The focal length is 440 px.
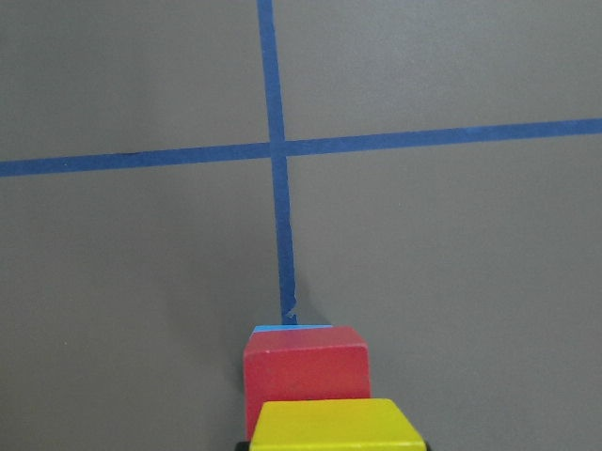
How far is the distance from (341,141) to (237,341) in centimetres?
14.3

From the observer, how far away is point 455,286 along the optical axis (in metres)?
0.275

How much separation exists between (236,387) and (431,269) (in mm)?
142

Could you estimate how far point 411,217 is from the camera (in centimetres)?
27.8

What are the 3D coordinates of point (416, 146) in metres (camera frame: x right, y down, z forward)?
(0.074, -0.052, 0.281)

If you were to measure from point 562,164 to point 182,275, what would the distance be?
0.253 m

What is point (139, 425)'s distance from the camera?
0.270 meters

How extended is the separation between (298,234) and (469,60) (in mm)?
159

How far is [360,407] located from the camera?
0.162 metres

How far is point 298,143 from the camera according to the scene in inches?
11.05

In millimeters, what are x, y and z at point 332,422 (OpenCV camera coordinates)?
(11, 67, 150)

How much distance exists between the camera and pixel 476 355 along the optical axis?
27.2 centimetres

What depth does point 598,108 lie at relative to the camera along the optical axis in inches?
11.10

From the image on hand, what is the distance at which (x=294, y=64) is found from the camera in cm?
28.4

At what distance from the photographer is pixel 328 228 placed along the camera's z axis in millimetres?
277

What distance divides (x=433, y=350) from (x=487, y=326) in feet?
0.123

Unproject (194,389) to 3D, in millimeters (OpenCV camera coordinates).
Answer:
(-66, 101, 271)

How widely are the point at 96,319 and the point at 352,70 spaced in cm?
22.8
